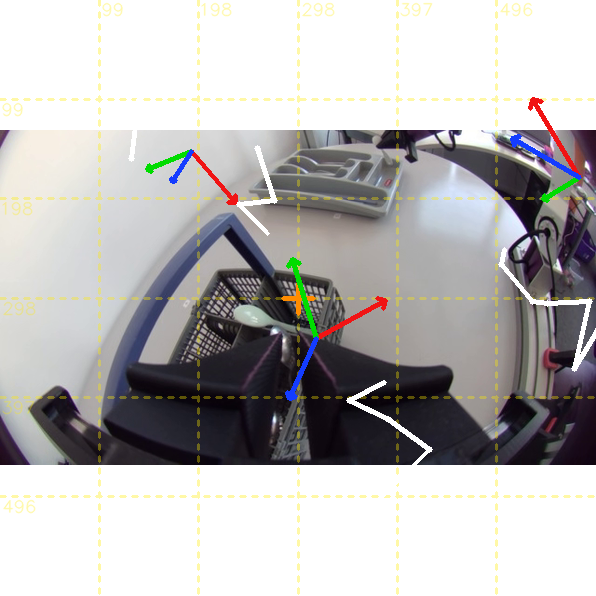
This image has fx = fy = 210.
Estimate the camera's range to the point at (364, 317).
0.288 m.
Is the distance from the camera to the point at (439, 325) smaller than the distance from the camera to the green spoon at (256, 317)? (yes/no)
No.
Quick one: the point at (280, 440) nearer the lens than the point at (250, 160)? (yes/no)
Yes.
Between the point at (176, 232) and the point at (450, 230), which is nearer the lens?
That's the point at (450, 230).
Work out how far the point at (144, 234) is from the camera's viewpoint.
About 0.528 m.
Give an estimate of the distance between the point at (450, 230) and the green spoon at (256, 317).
Estimated: 0.400 m.
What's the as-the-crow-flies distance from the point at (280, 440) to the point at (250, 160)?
My estimate is 0.969 m.
